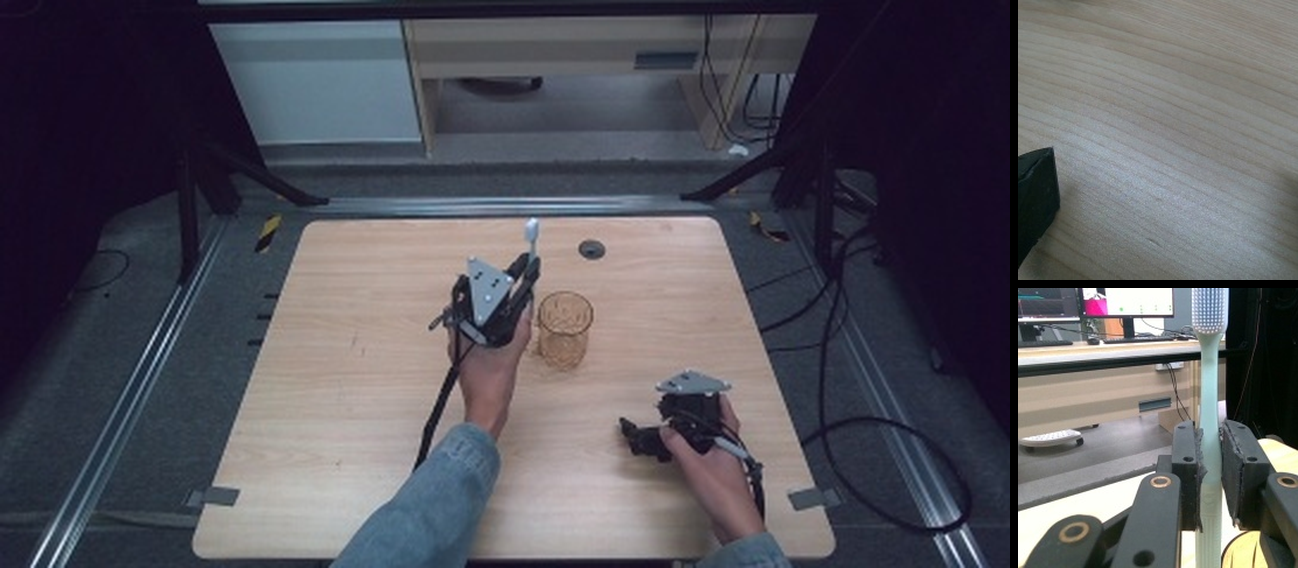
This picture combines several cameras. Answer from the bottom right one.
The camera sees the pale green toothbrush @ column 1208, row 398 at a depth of 0.10 metres.
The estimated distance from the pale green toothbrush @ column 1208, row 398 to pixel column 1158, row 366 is 1.52 metres.
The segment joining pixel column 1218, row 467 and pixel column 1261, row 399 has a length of 1.56 metres.
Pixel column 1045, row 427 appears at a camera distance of 1.49 metres.
